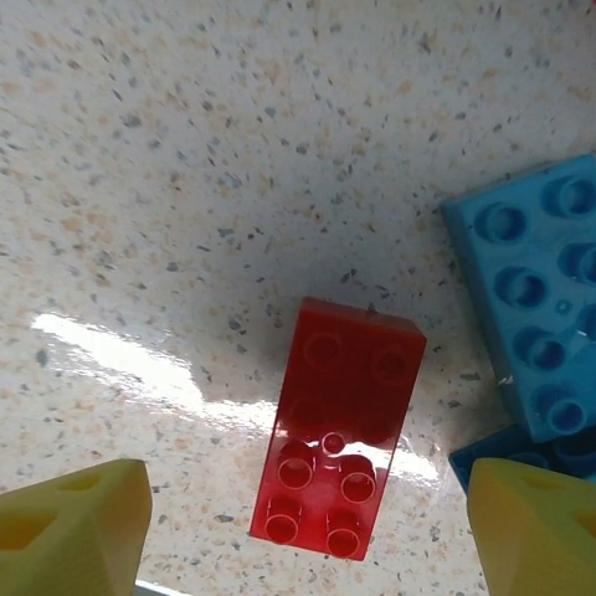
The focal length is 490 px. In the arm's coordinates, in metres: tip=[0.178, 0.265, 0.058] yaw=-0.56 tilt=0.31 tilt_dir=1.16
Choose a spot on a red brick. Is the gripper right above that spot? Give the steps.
Red brick: pixel (337, 428)
Where the gripper would land: (312, 424)
Error right in the picture: about 0.006 m
Error up in the picture: about -0.001 m
Picture right, in the arm's axes = (cos(yaw), sin(yaw)) = (cos(-0.56), sin(-0.56)) = (0.847, -0.531)
Picture up, in the arm's axes = (-sin(yaw), cos(yaw)) = (0.531, 0.847)
Move = error right * picture right + error up * picture up = 0.006 * (0.847, -0.531) + (-0.001) * (0.531, 0.847) = (0.005, -0.004) m
Goal = tip + move = (0.178, 0.265) + (0.005, -0.004) = (0.183, 0.261) m
Length of the move = sqrt(0.005^2 + (-0.004)^2) = 0.006 m
Lined up (within 0.02 m)? 0.006 < 0.02, so yes
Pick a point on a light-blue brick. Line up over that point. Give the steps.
Light-blue brick: pixel (554, 312)
Where the gripper would land: (312, 424)
Error right in the picture: about 0.057 m
Error up in the picture: about 0.028 m
Picture right, in the arm's axes = (cos(yaw), sin(yaw)) = (cos(-0.56), sin(-0.56)) = (0.847, -0.531)
Picture up, in the arm's axes = (-sin(yaw), cos(yaw)) = (0.531, 0.847)
Move = error right * picture right + error up * picture up = 0.057 * (0.847, -0.531) + 0.028 * (0.531, 0.847) = (0.063, -0.007) m
Goal = tip + move = (0.178, 0.265) + (0.063, -0.007) = (0.241, 0.258) m
Length of the move = sqrt(0.063^2 + (-0.007)^2) = 0.063 m
Lined up already (within 0.02 m)? 0.063 >= 0.02, so no
